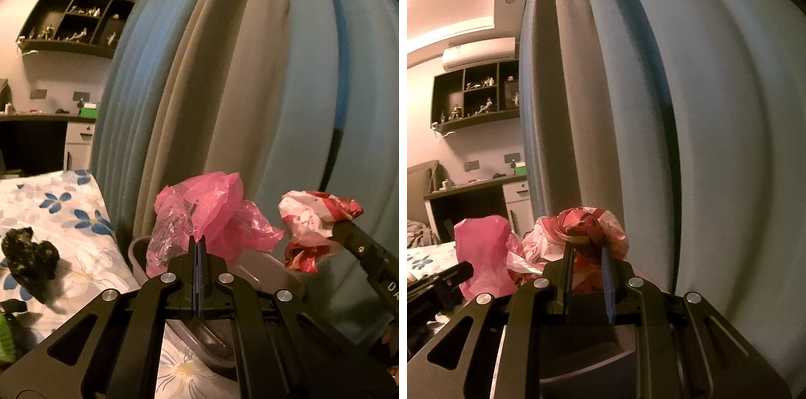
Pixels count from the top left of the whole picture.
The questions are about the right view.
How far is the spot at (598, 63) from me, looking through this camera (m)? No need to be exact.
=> 0.30 meters
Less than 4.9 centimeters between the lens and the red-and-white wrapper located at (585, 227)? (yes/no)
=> No
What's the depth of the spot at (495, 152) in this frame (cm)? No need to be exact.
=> 169 centimeters
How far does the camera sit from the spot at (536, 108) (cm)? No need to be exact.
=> 40 centimeters
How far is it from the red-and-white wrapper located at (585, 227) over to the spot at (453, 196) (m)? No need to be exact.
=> 1.77 meters
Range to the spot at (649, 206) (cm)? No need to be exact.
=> 28 centimeters
